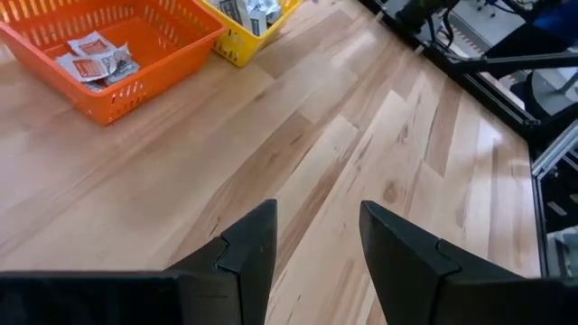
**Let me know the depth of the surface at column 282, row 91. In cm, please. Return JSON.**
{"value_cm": 36.3}

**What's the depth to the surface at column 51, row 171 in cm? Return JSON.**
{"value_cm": 21.0}

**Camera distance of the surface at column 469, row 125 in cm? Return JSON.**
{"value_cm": 54.7}

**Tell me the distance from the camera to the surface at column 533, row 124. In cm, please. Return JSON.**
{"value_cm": 60.6}

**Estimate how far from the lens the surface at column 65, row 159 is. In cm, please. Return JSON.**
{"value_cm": 21.9}

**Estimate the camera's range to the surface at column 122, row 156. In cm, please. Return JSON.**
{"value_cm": 23.9}

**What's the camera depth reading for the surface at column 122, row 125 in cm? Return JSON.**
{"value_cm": 25.2}

